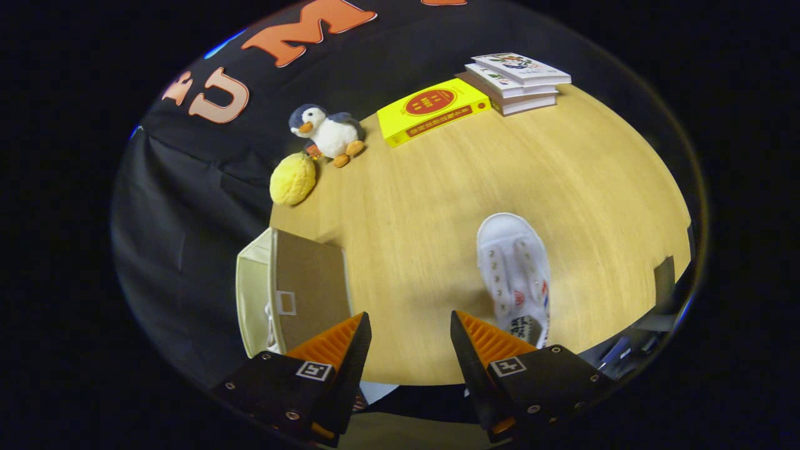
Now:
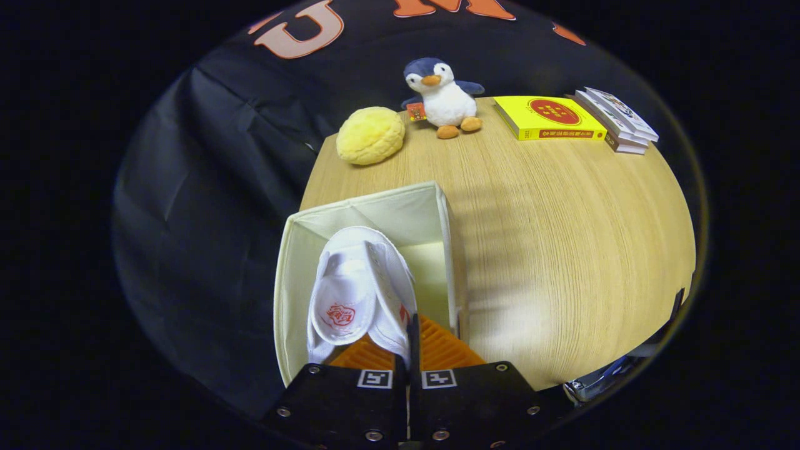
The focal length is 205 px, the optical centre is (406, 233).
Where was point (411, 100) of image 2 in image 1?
[308, 144]
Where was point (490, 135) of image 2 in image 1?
[371, 151]
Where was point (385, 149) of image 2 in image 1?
[300, 190]
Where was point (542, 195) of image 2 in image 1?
[404, 196]
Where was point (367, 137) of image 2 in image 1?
[283, 186]
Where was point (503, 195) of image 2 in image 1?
[373, 207]
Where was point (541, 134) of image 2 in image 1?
[410, 133]
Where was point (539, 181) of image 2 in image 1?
[404, 183]
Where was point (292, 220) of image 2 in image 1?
[240, 257]
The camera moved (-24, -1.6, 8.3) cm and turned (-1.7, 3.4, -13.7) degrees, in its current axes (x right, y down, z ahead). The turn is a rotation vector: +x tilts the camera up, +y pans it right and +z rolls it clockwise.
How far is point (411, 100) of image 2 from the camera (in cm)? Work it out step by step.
In image 1: (308, 144)
Lens distortion: too large to triangulate
Depth ≈ 37.4 cm
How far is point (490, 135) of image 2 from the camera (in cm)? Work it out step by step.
In image 1: (371, 151)
Lens distortion: too large to triangulate
Depth ≈ 37.8 cm
